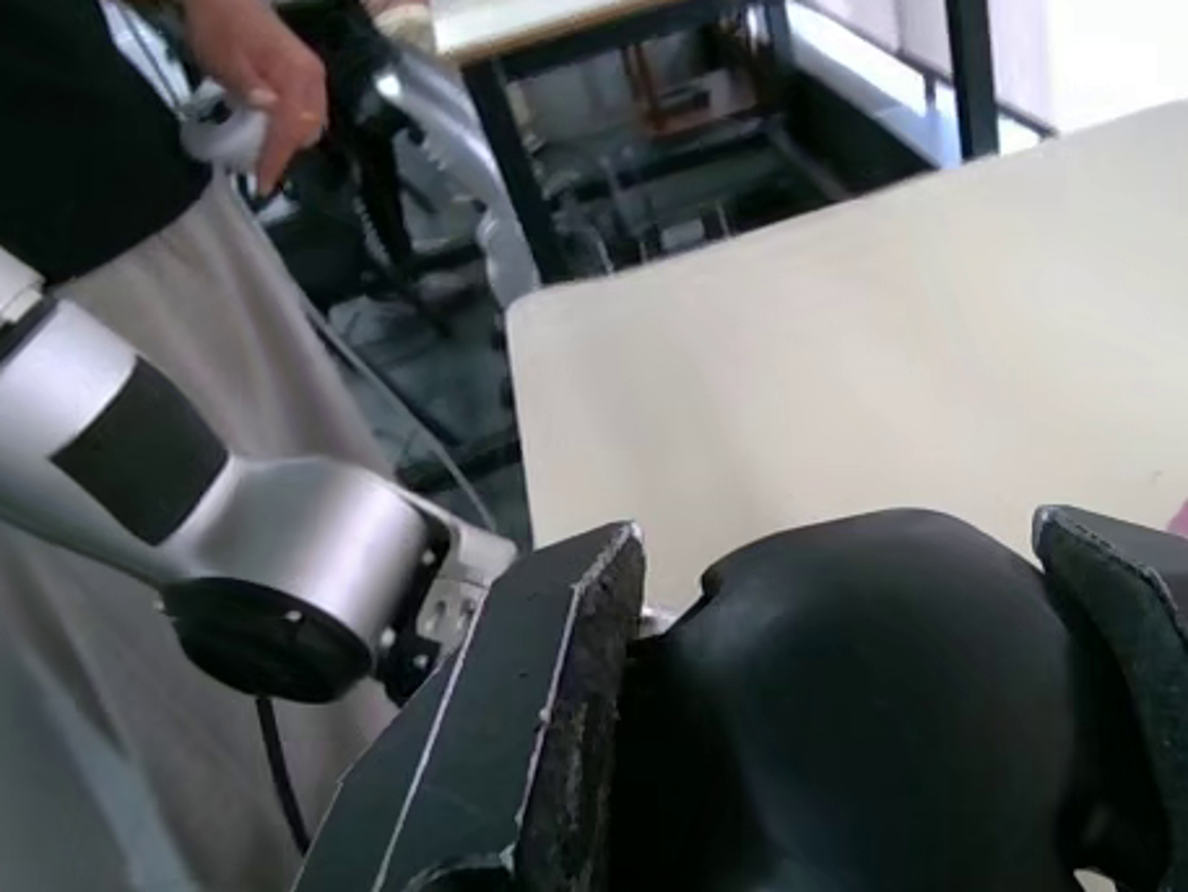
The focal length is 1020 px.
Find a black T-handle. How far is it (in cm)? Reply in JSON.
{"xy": [856, 815], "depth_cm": 7.1}
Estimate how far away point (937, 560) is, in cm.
8.5
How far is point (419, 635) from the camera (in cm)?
35.3
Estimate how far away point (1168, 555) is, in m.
0.08
